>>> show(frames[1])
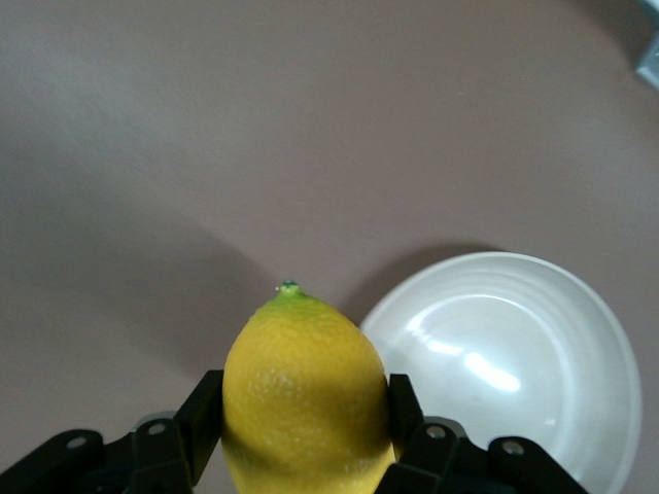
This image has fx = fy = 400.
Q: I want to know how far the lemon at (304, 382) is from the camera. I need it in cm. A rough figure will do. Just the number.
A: 12
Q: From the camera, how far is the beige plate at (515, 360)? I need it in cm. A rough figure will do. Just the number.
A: 25
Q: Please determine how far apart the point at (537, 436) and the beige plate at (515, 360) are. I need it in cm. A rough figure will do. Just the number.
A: 6
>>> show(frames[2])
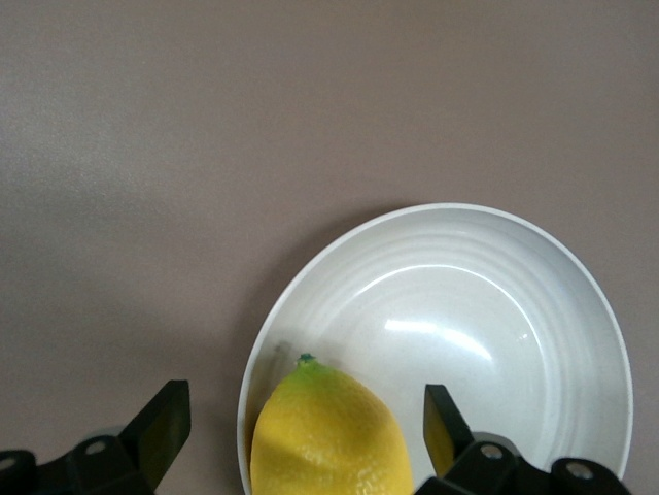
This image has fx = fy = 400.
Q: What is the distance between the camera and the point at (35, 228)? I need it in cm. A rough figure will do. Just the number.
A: 17
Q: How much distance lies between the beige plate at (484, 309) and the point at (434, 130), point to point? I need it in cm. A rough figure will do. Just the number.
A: 10
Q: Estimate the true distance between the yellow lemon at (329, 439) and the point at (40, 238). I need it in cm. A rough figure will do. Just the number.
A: 15
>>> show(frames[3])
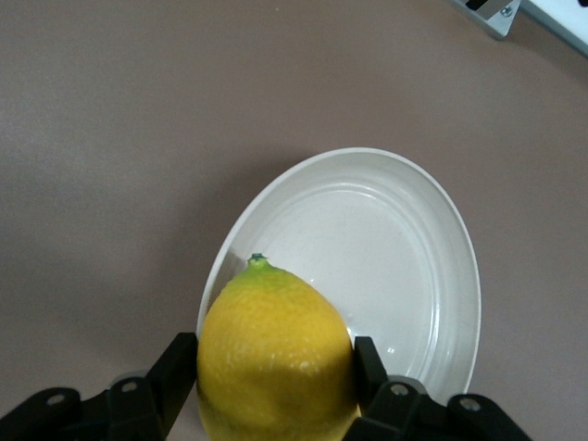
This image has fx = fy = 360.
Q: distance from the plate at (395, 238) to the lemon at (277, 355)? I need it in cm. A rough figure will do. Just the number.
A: 13
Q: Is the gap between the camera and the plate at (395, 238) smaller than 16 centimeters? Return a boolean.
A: false
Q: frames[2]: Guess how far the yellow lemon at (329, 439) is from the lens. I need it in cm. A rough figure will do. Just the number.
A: 14
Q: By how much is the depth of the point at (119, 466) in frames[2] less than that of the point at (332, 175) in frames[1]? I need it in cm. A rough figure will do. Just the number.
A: 15
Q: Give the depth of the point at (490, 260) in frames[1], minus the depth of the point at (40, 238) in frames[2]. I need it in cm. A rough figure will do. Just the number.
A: 7
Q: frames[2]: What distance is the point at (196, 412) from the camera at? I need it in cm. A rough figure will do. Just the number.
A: 18
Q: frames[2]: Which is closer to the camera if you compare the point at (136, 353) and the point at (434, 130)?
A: point at (136, 353)
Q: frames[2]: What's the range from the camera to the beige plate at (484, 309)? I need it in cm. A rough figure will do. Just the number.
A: 20
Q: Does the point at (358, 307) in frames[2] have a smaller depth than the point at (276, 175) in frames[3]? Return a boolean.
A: true
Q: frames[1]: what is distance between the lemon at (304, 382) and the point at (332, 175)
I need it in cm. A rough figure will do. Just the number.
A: 15
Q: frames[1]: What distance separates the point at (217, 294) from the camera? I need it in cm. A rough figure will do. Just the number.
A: 24
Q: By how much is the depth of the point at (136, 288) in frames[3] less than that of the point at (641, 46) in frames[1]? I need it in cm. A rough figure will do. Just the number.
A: 7
